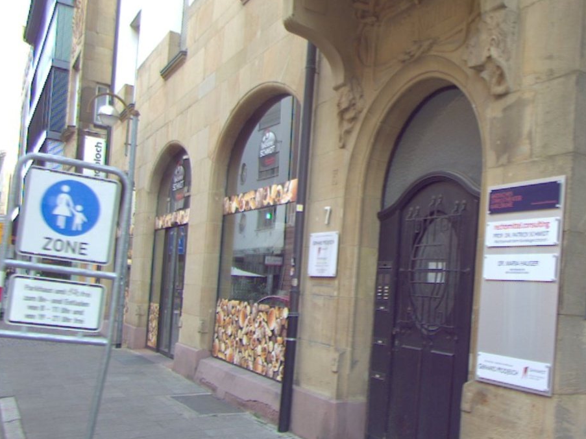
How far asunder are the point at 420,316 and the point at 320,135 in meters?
1.92

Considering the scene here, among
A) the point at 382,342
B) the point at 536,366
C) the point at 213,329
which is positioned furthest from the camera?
the point at 213,329

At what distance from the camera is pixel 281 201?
7.46m

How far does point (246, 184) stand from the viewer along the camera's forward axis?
972cm

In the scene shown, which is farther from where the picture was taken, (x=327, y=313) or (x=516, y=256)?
(x=327, y=313)

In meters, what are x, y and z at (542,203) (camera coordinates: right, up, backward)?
(1.41, 0.09, -3.50)

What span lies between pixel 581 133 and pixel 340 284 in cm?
272

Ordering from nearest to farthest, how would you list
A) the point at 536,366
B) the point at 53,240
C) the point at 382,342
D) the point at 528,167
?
the point at 536,366, the point at 528,167, the point at 53,240, the point at 382,342

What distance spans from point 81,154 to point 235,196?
9.75 m

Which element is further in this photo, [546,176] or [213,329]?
[213,329]

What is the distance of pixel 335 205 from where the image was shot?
19.2ft

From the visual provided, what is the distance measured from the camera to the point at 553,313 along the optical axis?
11.1 ft

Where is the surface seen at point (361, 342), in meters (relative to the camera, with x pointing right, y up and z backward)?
(0.62, -1.07, -5.67)

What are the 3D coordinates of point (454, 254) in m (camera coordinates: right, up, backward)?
(1.21, -0.25, -4.68)

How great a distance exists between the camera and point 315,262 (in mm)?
6037

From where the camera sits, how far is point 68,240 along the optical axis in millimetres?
4688

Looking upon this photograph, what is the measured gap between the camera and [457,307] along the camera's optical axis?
4.64 meters

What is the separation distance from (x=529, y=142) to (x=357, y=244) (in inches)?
89.4

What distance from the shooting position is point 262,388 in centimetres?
700

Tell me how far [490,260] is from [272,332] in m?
3.92

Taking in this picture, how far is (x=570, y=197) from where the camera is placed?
3436 millimetres

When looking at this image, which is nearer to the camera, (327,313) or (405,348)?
(405,348)

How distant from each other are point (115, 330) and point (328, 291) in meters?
8.57
